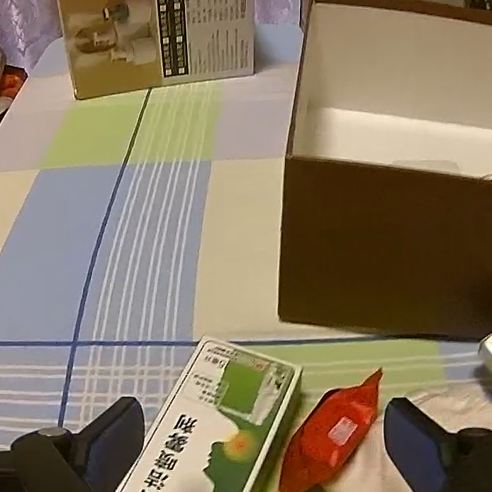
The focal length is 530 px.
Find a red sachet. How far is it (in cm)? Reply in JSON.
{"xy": [332, 431], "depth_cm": 22.9}
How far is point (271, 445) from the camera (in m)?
0.236
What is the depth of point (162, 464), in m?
0.223
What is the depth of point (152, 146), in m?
0.428
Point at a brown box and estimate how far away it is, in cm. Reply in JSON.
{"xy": [411, 95], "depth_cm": 44.0}
